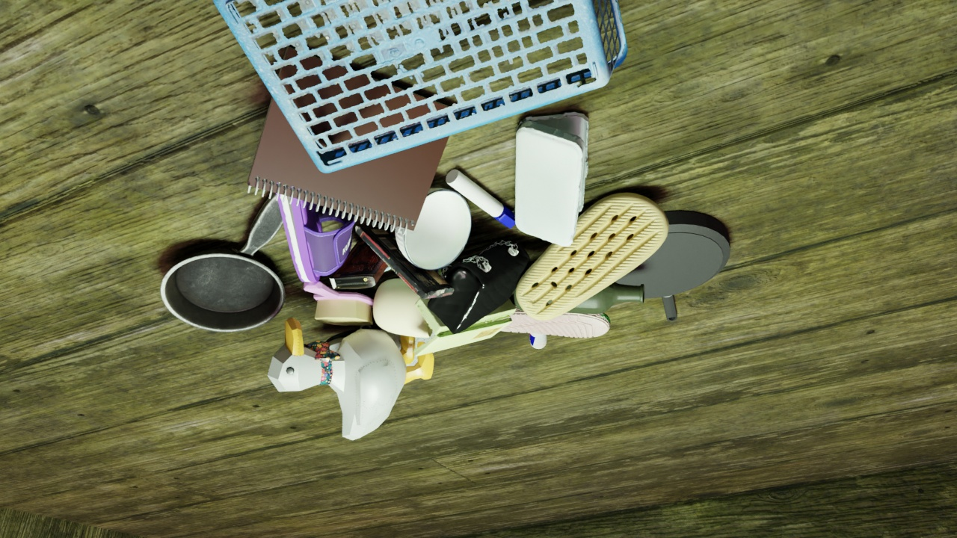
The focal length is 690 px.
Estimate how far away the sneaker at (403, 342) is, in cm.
128.8
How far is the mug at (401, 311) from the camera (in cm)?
116.6
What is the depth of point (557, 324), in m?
1.196
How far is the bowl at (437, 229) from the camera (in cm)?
97.4
